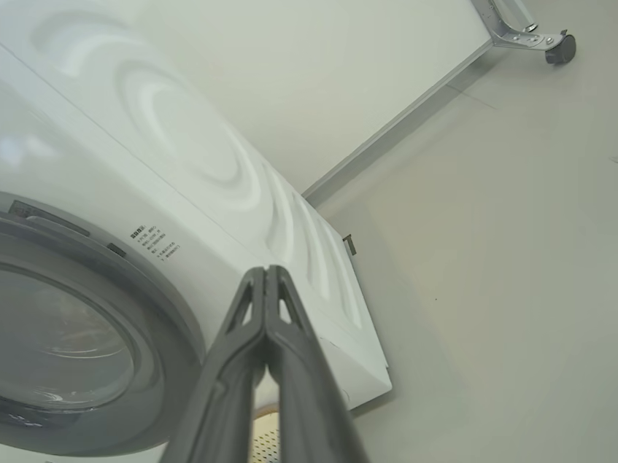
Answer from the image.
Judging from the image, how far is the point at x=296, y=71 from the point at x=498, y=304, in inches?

Roughly 26.9 inches in a straight line.

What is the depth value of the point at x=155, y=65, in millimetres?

It's about 531 millimetres away.

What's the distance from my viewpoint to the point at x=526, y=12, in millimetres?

Close to 952 millimetres.

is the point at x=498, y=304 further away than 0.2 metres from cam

Yes.

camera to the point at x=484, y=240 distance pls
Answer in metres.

The point at x=484, y=240 sits about 0.672 metres away.

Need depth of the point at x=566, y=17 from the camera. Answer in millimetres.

909 millimetres, roughly.

